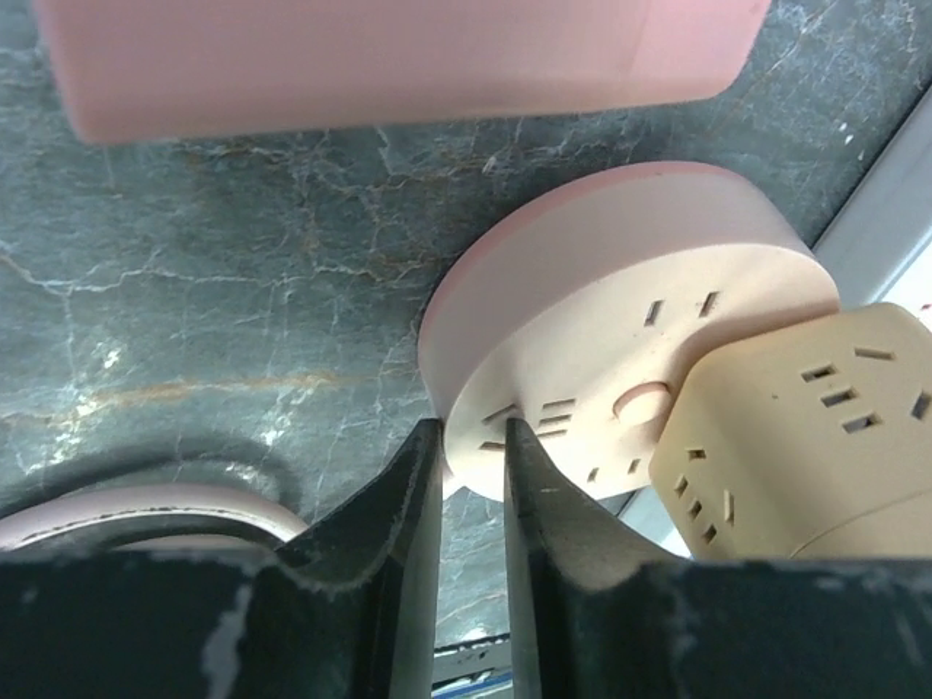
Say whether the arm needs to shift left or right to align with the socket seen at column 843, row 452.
right
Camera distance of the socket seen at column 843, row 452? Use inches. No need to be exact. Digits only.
5
